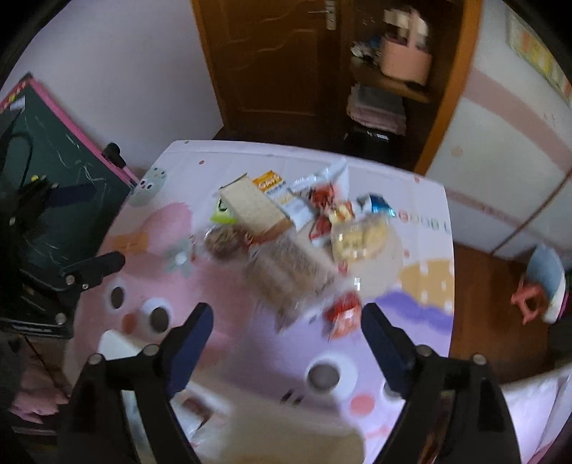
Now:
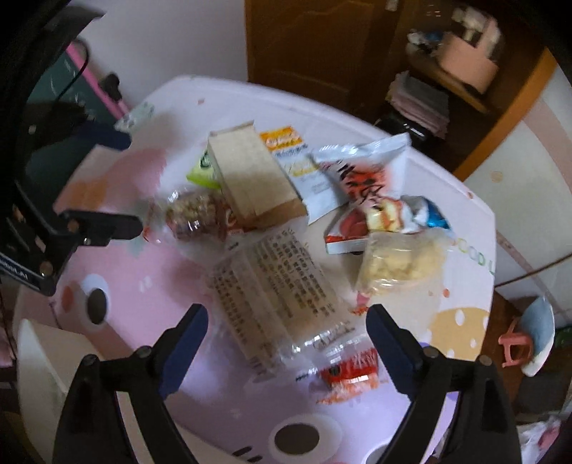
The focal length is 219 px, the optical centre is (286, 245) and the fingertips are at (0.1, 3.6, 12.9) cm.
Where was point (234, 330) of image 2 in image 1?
[266, 298]
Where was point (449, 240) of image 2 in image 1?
[388, 216]
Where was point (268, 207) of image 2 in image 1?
[269, 226]
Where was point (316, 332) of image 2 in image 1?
[312, 287]
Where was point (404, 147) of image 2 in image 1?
[345, 166]
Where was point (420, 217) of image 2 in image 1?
[367, 208]
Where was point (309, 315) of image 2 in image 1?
[306, 279]
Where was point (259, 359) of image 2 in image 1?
[283, 308]
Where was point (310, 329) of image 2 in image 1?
[308, 286]
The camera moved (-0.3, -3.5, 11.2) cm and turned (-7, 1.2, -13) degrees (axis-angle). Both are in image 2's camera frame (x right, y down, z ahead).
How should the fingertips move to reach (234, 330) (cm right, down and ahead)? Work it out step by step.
Match in image 1: (266, 298)
Lens distortion: too large to triangulate
Depth by eye: about 13.3 cm
Right of the camera: about -3.4 cm
Down from the camera: about 5.5 cm
From the fingertips = (right, down, depth) - fingertips = (-3.4, 5.5, 13.3) - (0.1, 3.6, 12.9) = (-3.5, 1.9, 0.4) cm
Between the fingers? no
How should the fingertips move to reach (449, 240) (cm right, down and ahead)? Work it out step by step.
Match in image 1: (388, 216)
Lens distortion: too large to triangulate
Depth by eye: about 14.7 cm
Right of the camera: about 13.8 cm
Down from the camera: about -0.4 cm
From the fingertips = (right, down, depth) - fingertips = (13.8, -0.4, 14.7) - (0.1, 3.6, 12.9) = (13.7, -4.0, 1.8) cm
Between the fingers? no
